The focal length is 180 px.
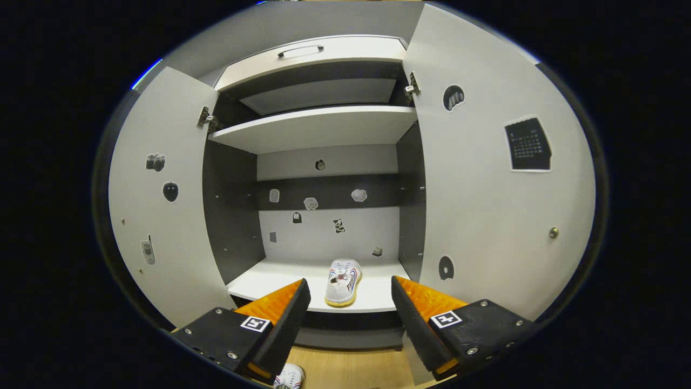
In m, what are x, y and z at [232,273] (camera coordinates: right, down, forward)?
(-0.339, 0.251, 0.382)

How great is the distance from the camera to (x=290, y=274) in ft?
1.549

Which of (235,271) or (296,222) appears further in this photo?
(296,222)

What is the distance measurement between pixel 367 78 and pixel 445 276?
0.539m

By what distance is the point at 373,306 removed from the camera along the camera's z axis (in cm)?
31.2

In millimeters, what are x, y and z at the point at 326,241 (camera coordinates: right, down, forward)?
(-71, 171, 584)

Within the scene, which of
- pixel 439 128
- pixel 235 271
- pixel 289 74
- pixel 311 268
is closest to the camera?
pixel 439 128

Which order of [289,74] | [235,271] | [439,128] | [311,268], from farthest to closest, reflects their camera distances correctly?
1. [311,268]
2. [235,271]
3. [289,74]
4. [439,128]

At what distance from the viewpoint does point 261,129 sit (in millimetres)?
339

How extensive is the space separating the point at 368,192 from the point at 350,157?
150mm

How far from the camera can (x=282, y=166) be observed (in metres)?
0.580

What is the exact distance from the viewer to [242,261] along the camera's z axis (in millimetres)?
445

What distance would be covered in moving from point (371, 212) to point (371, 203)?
3.3 centimetres

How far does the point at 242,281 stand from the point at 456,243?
0.540 meters

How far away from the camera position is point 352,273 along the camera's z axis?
40.3cm

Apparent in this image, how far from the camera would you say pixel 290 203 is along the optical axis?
58.4 cm

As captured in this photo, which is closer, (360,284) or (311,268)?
(360,284)

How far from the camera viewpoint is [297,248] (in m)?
0.589

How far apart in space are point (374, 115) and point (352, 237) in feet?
1.435

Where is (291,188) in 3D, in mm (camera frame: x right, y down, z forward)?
(-193, -42, 582)

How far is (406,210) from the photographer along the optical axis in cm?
47.0

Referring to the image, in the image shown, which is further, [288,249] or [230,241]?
[288,249]

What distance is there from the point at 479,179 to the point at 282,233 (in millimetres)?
607
